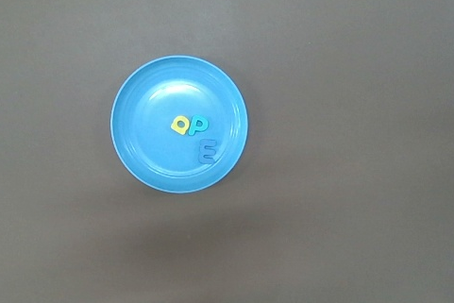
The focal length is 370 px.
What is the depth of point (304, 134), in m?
0.556
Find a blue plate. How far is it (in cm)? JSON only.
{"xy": [152, 151], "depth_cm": 55.2}
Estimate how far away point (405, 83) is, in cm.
54.1
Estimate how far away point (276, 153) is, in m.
0.562
